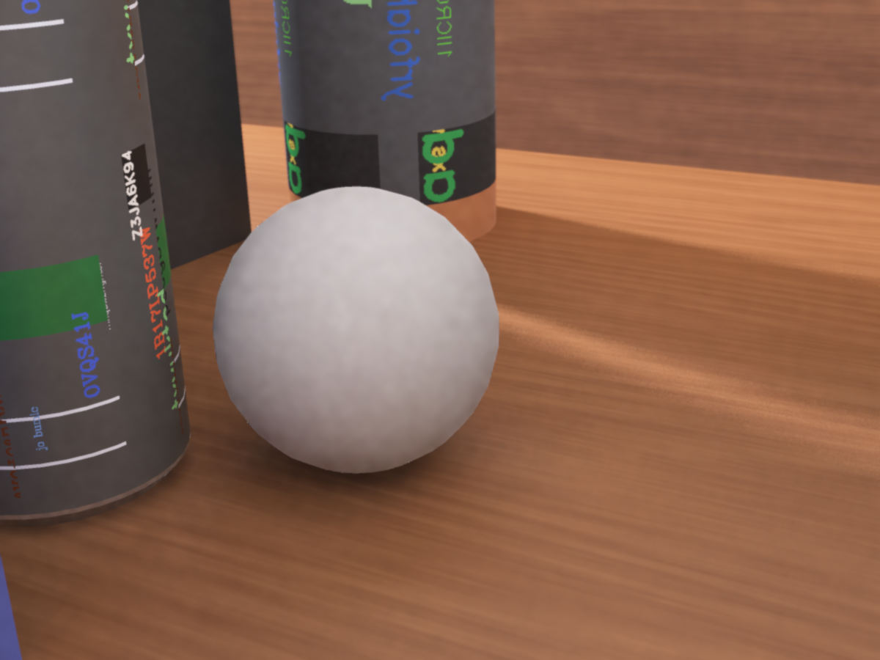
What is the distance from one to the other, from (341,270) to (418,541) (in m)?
0.052

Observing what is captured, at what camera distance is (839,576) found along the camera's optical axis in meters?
0.199

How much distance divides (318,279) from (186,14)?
0.168m

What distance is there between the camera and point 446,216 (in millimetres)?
364

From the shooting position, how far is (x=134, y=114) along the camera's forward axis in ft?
0.680

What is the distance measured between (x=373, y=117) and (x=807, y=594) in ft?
0.669

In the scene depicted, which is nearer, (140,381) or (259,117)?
(140,381)

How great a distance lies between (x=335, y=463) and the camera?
22.0cm

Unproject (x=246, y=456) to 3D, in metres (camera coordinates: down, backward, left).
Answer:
(0.027, -0.244, 0.041)

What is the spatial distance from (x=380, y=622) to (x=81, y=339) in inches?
2.89

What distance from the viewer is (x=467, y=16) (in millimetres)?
346

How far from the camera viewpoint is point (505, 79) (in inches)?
25.48

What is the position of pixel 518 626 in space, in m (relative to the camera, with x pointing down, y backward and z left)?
(0.048, -0.188, -0.013)

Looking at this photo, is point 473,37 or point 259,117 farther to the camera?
point 259,117

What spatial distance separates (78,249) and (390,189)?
0.164 meters

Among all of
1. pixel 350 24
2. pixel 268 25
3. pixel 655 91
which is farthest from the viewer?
pixel 268 25

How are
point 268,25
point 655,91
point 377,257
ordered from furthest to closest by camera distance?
point 268,25 → point 655,91 → point 377,257

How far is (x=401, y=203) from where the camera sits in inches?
8.67

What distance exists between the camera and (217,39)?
0.353 metres

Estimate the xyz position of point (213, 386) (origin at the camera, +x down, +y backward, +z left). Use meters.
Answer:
(0.013, -0.277, 0.054)

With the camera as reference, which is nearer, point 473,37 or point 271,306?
point 271,306

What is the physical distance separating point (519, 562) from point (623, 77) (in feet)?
1.487

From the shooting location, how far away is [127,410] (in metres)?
0.217
